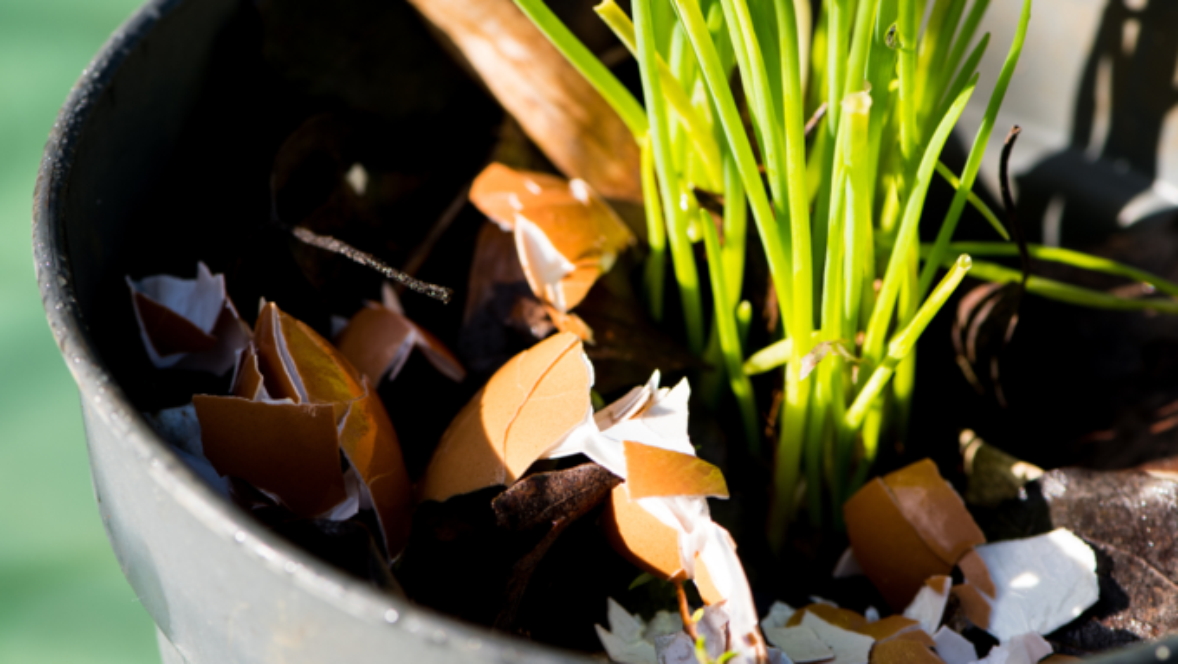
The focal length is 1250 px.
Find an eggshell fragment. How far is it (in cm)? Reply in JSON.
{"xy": [349, 410], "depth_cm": 21.5}
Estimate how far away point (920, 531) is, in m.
0.23
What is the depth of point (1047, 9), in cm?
30.0
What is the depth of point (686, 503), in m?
0.21
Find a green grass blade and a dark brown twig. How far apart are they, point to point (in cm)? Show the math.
Green grass blade: pixel (908, 229), depth ≈ 21.0 cm
Dark brown twig: pixel (371, 262), depth ≈ 22.6 cm
Gap across the image ≈ 9.3 cm
Depth gap = 22.6 - 21.0 = 1.6 cm
Distance = sqrt(gap across the image^2 + depth gap^2) = sqrt(9.3^2 + 1.6^2) = 9.4 cm
